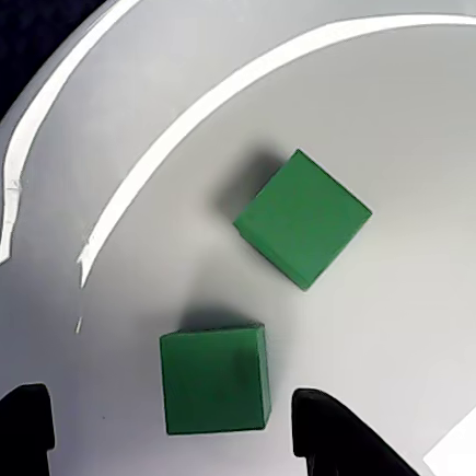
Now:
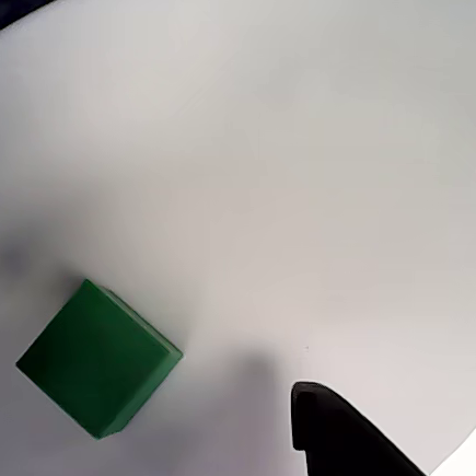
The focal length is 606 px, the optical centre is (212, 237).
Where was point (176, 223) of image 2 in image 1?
[357, 120]
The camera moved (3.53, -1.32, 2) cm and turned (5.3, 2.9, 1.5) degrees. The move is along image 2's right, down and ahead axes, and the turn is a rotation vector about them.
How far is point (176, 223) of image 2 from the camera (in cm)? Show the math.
Match in image 1: (357, 120)
Lens distortion: too large to triangulate
Estimated depth ≈ 12.6 cm
